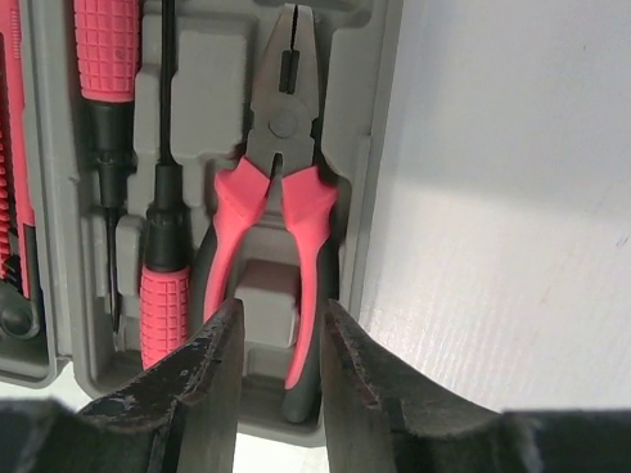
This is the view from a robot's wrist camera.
<question>How far from the camera would you say the surface at (206, 198) is?
a: 30.2 cm b: 19.4 cm</question>
<answer>b</answer>
<question>Which is the closer of the two, the surface at (13, 58) or the surface at (23, 301)?
a: the surface at (13, 58) b: the surface at (23, 301)</question>
<answer>a</answer>
<question>Check whether the distance from the camera to the surface at (192, 225) exceeds 10 cm.
a: Yes b: No</question>
<answer>a</answer>
<question>Depth of the surface at (98, 135) from the viewer?
a: 28.6 cm b: 66.4 cm c: 43.6 cm d: 18.8 cm</question>
<answer>d</answer>
<question>Give the depth of the surface at (228, 121) relative to the camera.
a: 18.0 cm b: 34.3 cm c: 4.9 cm d: 9.4 cm</question>
<answer>a</answer>
<question>What distance separates the surface at (433, 251) from the camera?
a: 39.2 cm b: 20.1 cm</question>
<answer>b</answer>
